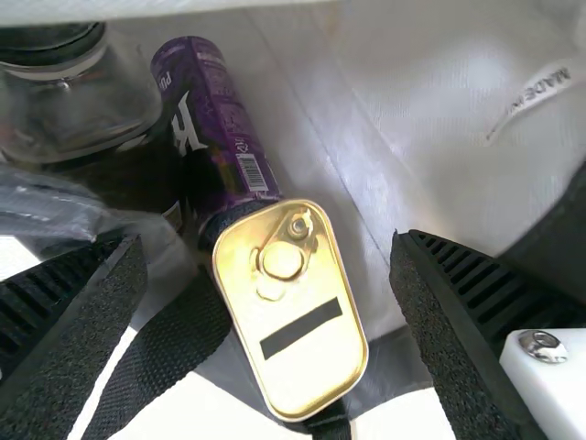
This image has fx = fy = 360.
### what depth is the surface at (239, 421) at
0.200 m.

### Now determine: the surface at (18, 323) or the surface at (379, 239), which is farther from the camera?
The surface at (379, 239).

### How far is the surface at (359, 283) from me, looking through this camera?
0.187 m.

